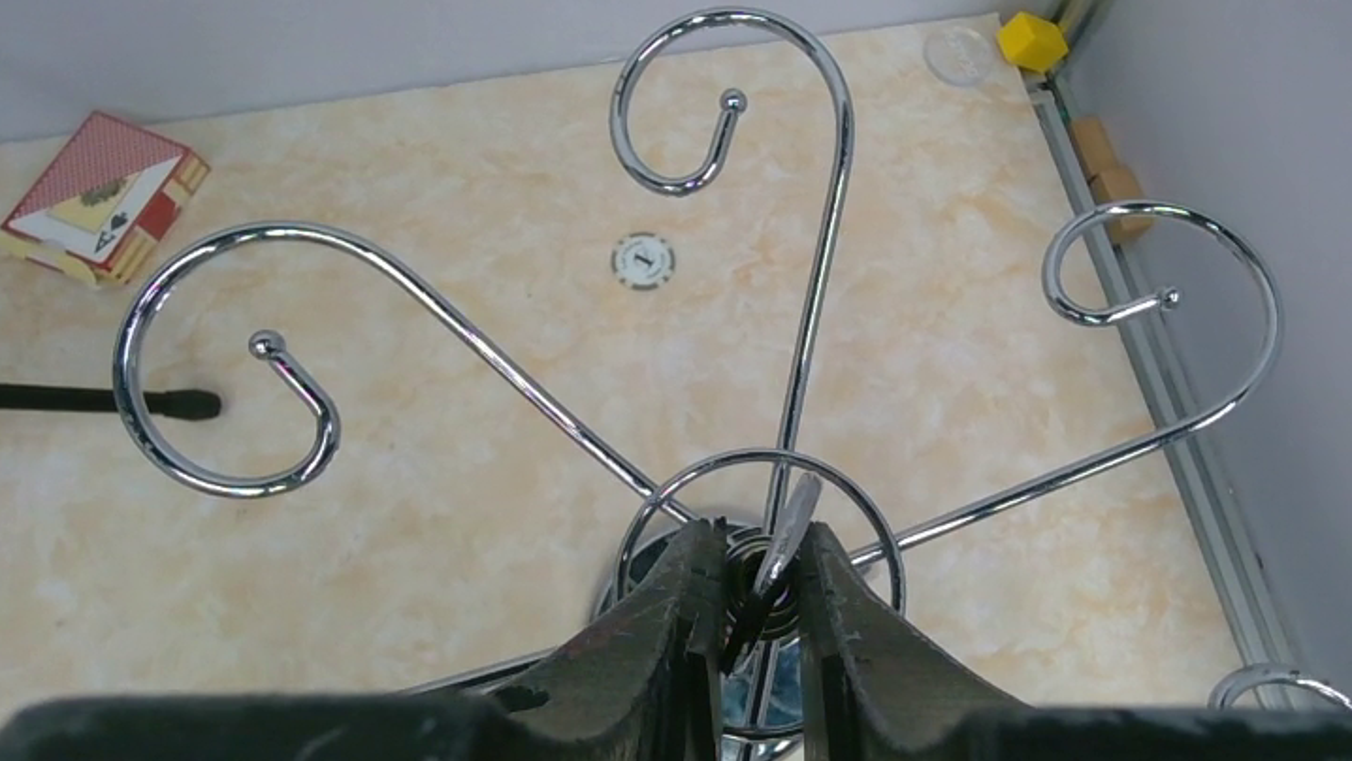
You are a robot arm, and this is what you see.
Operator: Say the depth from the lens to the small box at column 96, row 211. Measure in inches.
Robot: approx. 18.6 inches
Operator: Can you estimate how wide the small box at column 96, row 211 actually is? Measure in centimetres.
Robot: approx. 7.5 centimetres
